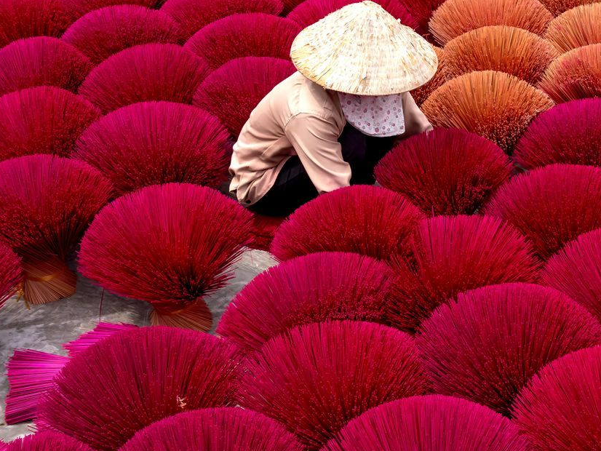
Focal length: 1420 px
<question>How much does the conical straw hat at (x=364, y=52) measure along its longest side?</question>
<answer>About 0.4 meters.</answer>
